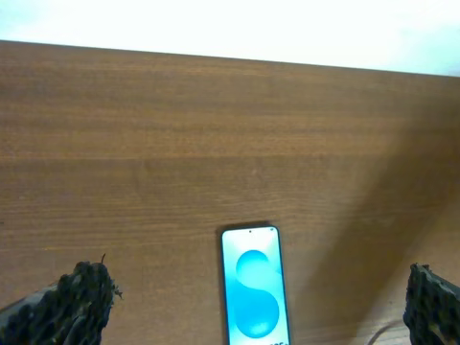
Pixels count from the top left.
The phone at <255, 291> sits 15.0 inches from the camera.
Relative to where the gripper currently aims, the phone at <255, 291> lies 0.5 inches to the left and 8.9 inches down.
